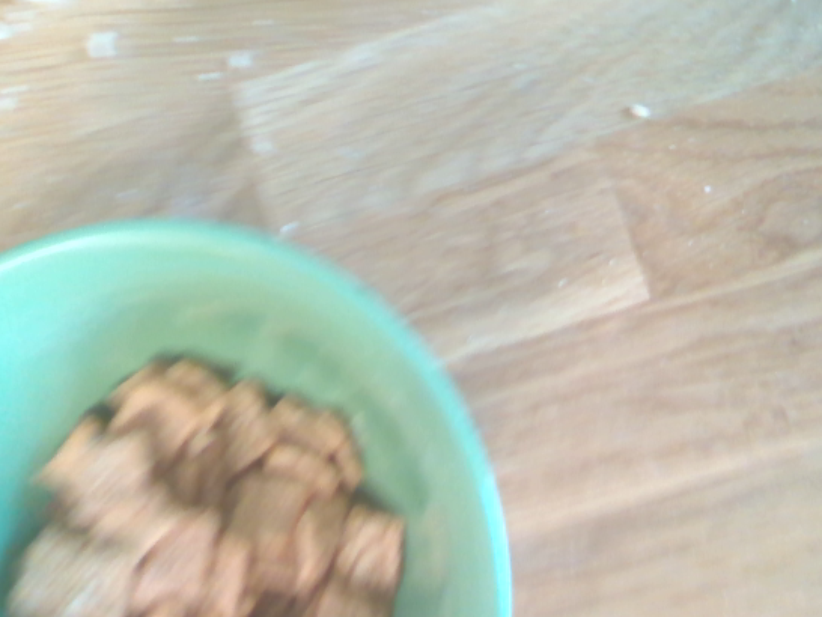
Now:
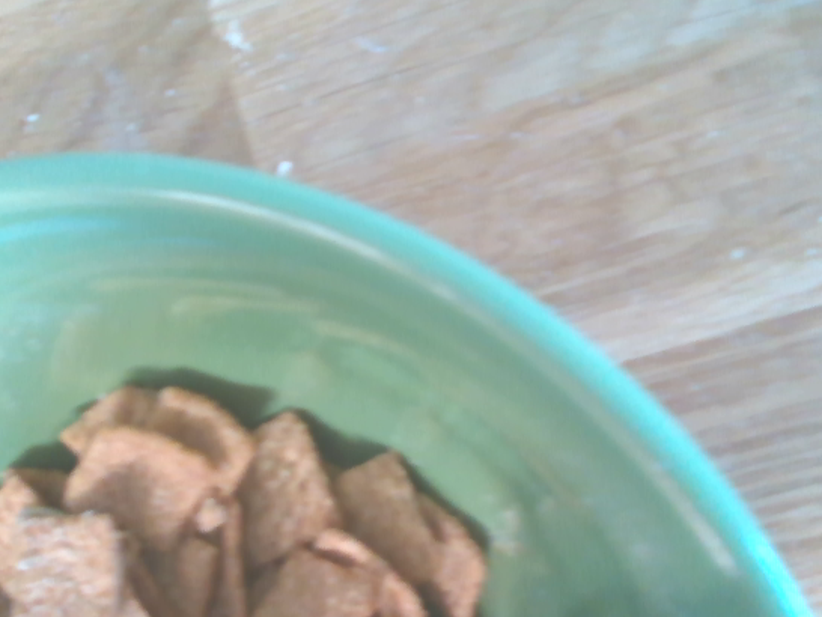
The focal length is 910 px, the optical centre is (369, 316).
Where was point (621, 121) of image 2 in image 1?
[495, 202]
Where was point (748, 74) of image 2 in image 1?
[569, 176]
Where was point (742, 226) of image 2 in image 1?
[566, 266]
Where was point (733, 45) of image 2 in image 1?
[560, 159]
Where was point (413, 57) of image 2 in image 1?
[370, 160]
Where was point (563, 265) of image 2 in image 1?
[461, 288]
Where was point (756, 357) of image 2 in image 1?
[574, 344]
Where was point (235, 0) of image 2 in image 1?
[259, 122]
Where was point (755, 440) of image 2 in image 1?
[573, 394]
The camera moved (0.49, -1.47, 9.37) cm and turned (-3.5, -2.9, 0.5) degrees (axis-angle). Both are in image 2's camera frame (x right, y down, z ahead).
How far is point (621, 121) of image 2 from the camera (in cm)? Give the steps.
In image 1: (495, 202)
Lens distortion: small
With the camera's turn undone = (495, 202) rotated by (3.5, 2.9, -0.5) degrees = (543, 142)
Parallax in x = 543 - 621 = -78 px
Pixels from centre = 543 - 369 = 174 px
Depth = (focal length * move right - pixels from centre * move ahead) / parallax = (910 * 0.49 - 174 * 9.37) / (-78) = (445.9 - 1630.38) / (-78) = -1184.48 / (-78) = 15.2 cm
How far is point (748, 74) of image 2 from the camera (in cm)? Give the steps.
In image 1: (569, 176)
Lens distortion: small
With the camera's turn undone = (569, 176) rotated by (3.5, 2.9, -0.5) degrees = (619, 114)
Parallax in x = 619 - 748 = -129 px
Pixels from centre = 619 - 369 = 250 px
Depth = (focal length * move right - pixels from centre * move ahead) / parallax = (910 * 0.49 - 250 * 9.37) / (-129) = (445.9 - 2342.5) / (-129) = -1896.6 / (-129) = 14.7 cm
